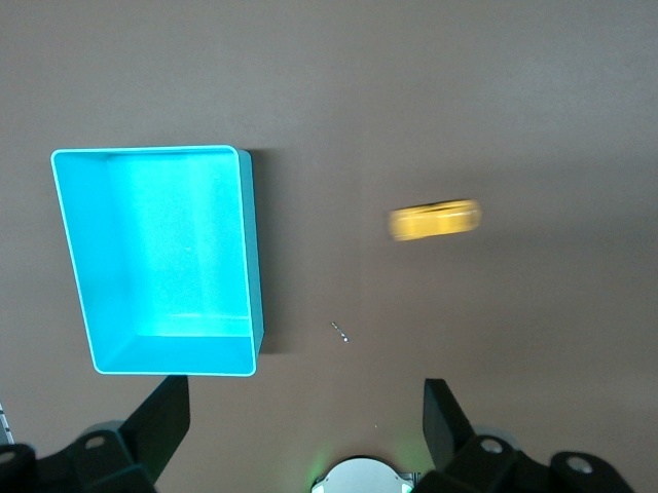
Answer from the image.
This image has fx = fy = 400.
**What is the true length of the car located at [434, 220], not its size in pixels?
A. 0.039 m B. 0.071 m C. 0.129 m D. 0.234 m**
C

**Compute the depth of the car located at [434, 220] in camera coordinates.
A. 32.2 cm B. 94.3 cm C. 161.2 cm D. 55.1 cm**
D

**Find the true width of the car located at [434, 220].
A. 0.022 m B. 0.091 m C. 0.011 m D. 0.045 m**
D

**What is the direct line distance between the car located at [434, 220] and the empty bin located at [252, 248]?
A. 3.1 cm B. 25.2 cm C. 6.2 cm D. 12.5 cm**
B

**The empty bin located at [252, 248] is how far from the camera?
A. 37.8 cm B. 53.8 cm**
B

